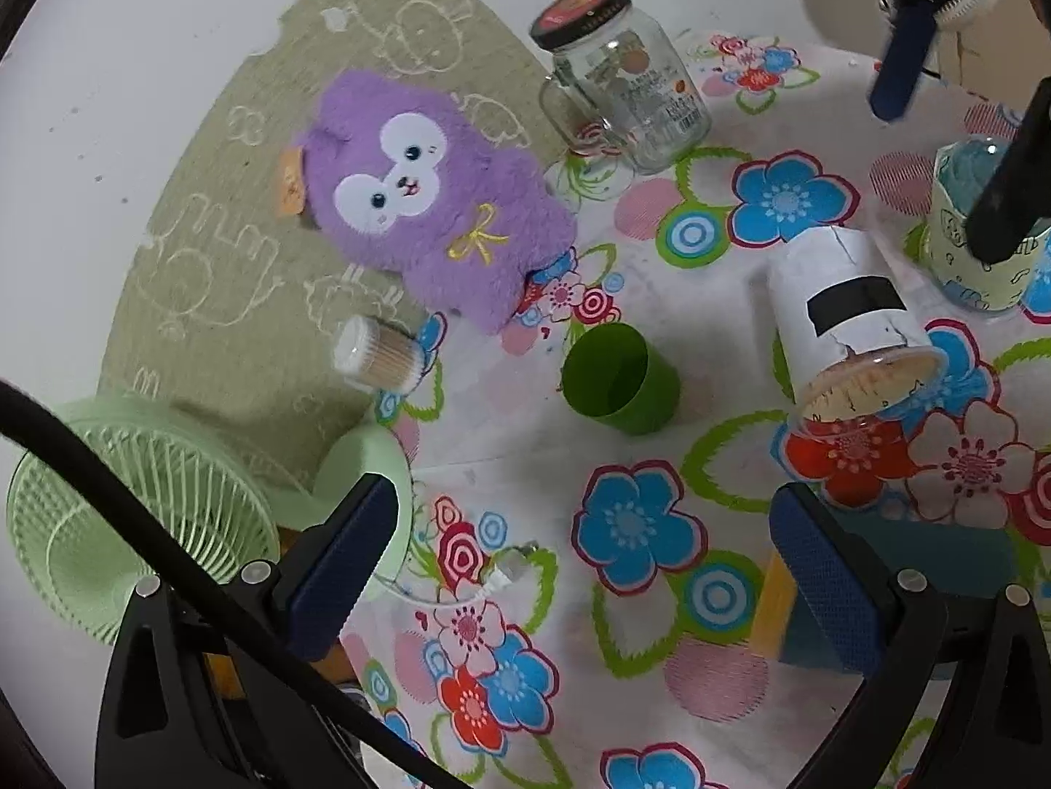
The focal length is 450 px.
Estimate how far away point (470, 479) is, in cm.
31.8
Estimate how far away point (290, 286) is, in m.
0.330
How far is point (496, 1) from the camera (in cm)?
29.8
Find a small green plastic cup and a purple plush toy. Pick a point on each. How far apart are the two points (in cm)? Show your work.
Small green plastic cup: pixel (614, 379), depth ≈ 26.6 cm
Purple plush toy: pixel (408, 189), depth ≈ 27.2 cm
Difference in the image plane ≈ 18.6 cm
Depth difference = 27.2 - 26.6 = 0.6 cm
Distance = √(difference in the image plane² + depth difference²) = √(18.6² + 0.6²) = 18.6 cm
